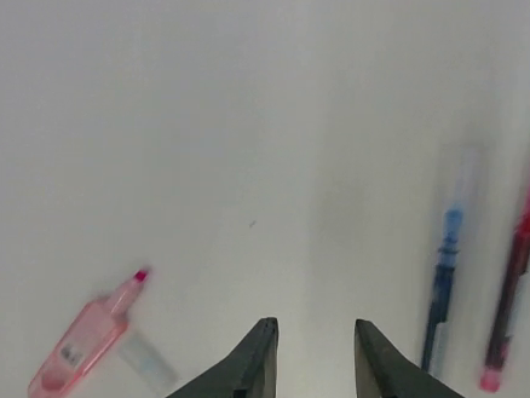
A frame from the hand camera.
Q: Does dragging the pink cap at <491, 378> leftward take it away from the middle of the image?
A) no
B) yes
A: A
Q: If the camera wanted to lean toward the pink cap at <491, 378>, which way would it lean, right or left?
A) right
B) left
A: A
